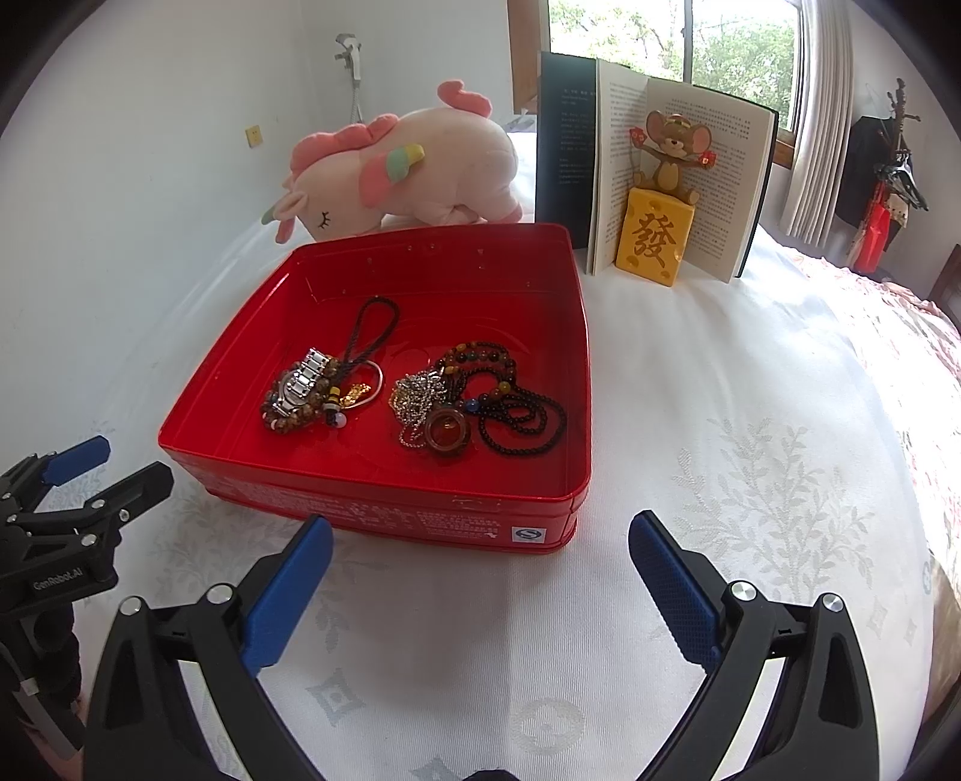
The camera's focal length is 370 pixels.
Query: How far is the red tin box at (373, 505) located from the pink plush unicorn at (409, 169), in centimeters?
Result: 35.0 cm
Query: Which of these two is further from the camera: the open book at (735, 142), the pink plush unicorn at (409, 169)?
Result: The pink plush unicorn
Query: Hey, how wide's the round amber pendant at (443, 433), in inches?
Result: 1.1 in
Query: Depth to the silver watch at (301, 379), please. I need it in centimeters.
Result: 24.4 cm
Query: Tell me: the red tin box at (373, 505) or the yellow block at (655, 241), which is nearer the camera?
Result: The red tin box
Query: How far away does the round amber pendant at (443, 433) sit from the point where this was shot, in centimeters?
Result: 22.3 cm
